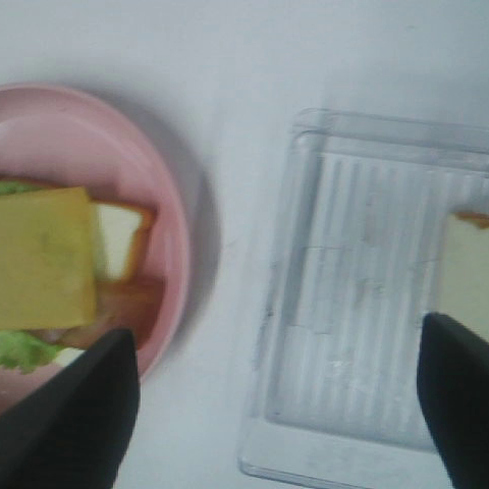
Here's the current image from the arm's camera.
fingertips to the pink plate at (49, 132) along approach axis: 0.226m.
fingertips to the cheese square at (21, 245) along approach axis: 0.183m.
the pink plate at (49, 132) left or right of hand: Left.
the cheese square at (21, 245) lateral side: Left.
